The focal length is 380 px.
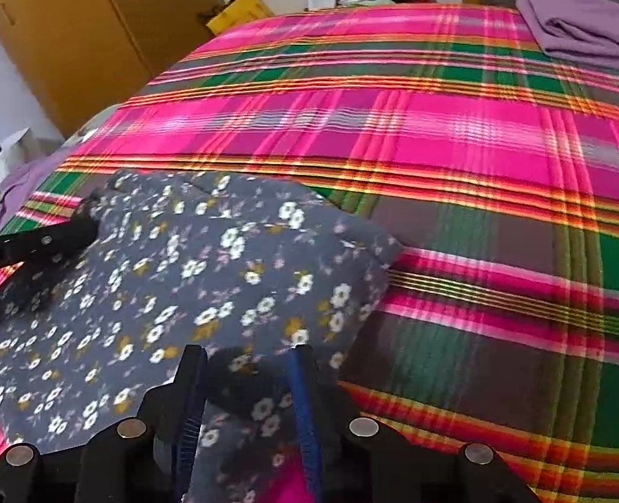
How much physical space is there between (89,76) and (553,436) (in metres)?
1.476

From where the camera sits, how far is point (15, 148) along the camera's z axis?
3.651 ft

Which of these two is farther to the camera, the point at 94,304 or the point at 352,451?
the point at 94,304

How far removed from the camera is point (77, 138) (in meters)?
0.833

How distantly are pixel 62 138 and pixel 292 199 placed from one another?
191.1 centimetres

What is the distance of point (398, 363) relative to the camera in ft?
0.509

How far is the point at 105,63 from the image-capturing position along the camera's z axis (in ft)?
3.430

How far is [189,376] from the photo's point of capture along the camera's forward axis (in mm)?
98

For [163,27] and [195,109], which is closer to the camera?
[195,109]

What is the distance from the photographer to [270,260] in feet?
0.499

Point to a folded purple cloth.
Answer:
[603,34]

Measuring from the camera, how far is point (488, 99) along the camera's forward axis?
26.6cm

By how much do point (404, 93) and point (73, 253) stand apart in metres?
0.284

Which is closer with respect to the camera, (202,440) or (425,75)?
(202,440)

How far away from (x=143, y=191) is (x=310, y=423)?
194 mm

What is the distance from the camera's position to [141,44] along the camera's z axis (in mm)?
1024

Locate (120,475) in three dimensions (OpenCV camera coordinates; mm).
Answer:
(-35, 44, 58)

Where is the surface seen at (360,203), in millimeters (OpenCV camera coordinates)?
(31, -28, 223)
